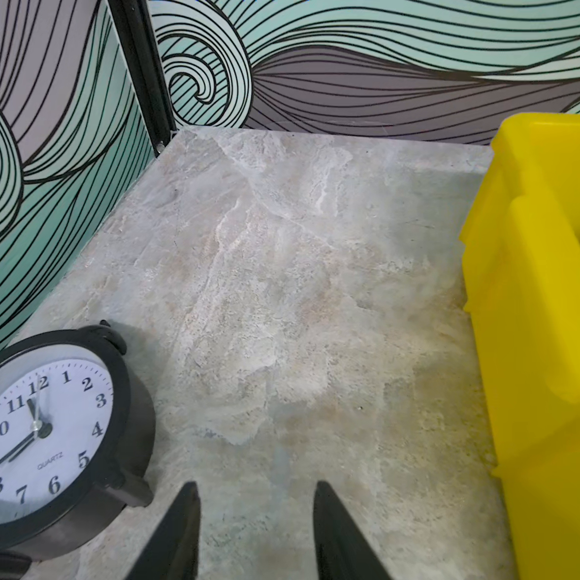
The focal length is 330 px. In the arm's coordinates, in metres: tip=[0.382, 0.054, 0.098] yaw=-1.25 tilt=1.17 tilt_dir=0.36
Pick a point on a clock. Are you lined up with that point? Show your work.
Clock: pixel (34, 435)
Going straight down, the gripper lands at: (268, 542)
Error right in the image ≈ -0.117 m
Error up in the image ≈ 0.041 m
Image right, in the arm's axes = (cos(yaw), sin(yaw)) = (cos(-1.25), sin(-1.25)) = (0.315, -0.949)
Image up, in the arm's axes = (-sin(yaw), cos(yaw)) = (0.949, 0.315)
Move = error right × image right + error up × image up = -0.117 × (0.315, -0.949) + 0.041 × (0.949, 0.315) = (0.002, 0.124) m
Target = tip + move = (0.382, 0.054) + (0.002, 0.124) = (0.384, 0.178) m
Distance to move = √(0.002² + 0.124²) = 0.124 m
Lined up (within 0.02 m)? 0.124 ≥ 0.02, so no
